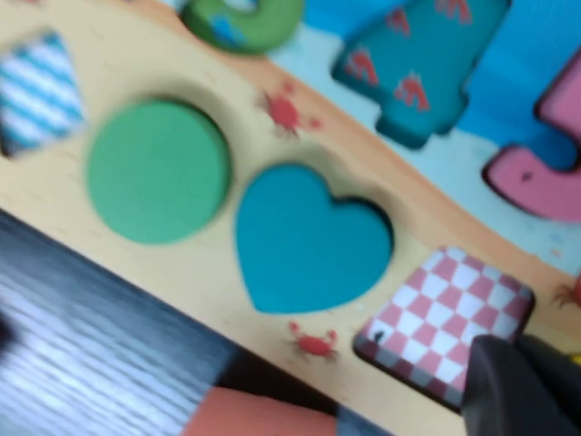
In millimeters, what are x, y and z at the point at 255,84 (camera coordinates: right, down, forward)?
(-5, -27, 108)

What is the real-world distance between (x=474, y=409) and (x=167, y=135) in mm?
81

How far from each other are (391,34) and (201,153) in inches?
1.66

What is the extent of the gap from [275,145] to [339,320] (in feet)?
0.13

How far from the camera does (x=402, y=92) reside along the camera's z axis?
0.341 ft

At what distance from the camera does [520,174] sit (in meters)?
0.10

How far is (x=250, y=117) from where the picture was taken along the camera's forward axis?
0.358ft

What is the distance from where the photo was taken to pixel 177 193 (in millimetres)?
109

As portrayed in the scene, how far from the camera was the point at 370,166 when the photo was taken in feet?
0.35

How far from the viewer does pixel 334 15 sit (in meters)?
0.10

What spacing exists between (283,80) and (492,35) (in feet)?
0.13

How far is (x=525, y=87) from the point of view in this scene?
98 millimetres

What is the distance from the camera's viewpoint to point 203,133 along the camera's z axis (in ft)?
0.34

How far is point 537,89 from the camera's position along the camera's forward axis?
0.10m

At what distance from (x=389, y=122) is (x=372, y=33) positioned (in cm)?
1.7

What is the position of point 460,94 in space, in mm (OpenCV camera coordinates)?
(33, -24, 102)

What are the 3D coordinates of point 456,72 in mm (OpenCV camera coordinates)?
(32, -28, 101)

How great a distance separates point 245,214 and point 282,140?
0.055 feet
